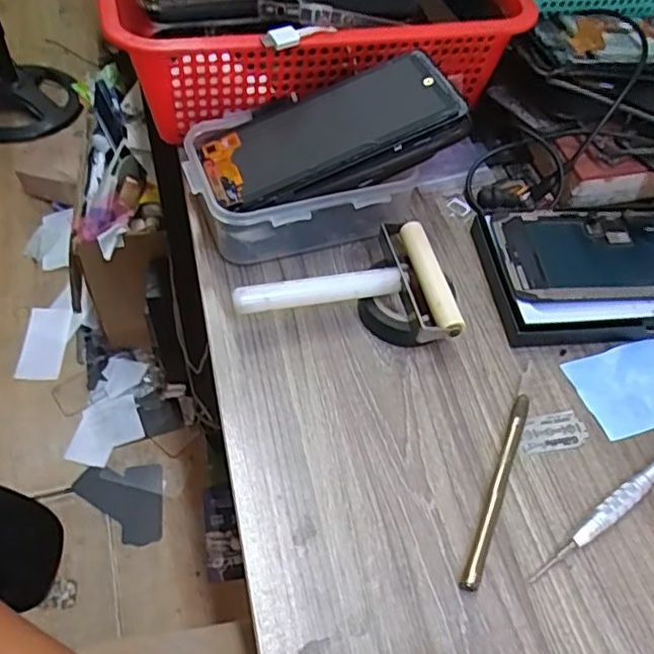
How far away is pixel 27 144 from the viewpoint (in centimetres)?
152.9

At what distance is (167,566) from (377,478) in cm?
78.5

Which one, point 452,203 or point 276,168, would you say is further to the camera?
point 452,203

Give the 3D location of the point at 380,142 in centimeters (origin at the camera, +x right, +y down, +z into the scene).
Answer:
(3.1, -10.9, 37.1)

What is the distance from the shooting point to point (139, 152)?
1044 millimetres

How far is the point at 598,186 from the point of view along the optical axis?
44.4 cm

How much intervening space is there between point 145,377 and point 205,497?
0.842 feet

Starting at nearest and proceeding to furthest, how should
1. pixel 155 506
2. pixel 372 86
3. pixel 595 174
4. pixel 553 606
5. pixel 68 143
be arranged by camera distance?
pixel 553 606, pixel 372 86, pixel 595 174, pixel 155 506, pixel 68 143

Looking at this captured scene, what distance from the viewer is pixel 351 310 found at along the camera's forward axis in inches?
15.19

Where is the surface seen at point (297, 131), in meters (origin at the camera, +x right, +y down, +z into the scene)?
(-0.018, -0.121, 0.389)

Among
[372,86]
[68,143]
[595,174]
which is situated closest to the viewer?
[372,86]

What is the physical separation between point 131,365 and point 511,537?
3.227 feet

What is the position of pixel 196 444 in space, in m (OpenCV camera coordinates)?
(-0.231, 0.210, 1.122)

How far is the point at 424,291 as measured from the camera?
0.372 metres

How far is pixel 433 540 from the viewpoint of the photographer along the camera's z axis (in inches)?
12.22

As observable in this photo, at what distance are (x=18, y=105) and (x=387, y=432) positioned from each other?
1.543 meters

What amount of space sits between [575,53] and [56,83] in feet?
4.744

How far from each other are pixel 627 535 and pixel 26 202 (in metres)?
1.431

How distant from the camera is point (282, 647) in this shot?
0.909 feet

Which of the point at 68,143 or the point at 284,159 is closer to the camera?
the point at 284,159

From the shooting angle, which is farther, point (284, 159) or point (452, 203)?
point (452, 203)

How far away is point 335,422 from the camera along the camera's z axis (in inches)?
13.54

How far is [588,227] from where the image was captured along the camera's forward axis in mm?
423
